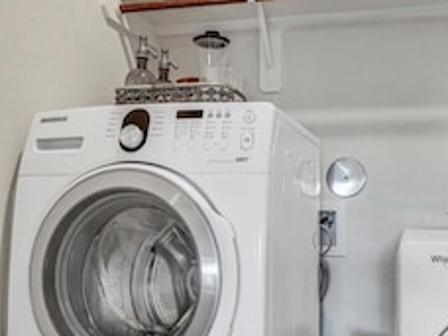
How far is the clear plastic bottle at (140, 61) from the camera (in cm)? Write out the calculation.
Edge pixels: (139, 36), (139, 86)
Physical size ≈ 14.5 cm
Size in pixels = 86 - 36 = 50 px
Focal length ≈ 500 px
Distance = focal length · physical size / size in pixels = 500 · 14.5 / 50 = 145.0 cm
